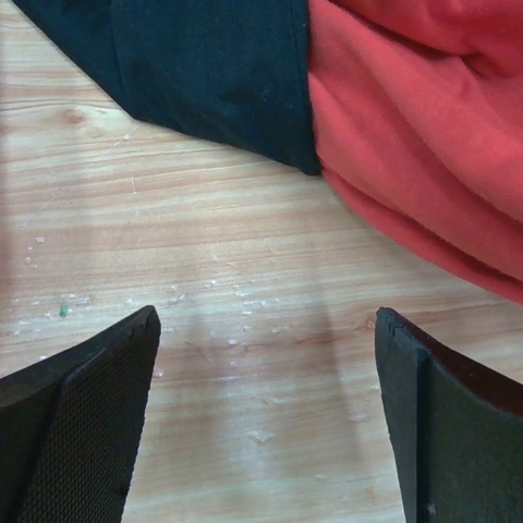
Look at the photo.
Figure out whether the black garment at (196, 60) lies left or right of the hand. Left.
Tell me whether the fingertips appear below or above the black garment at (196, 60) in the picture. Below.
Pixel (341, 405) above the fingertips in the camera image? No.
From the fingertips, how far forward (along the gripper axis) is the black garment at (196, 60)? 8.9 centimetres.
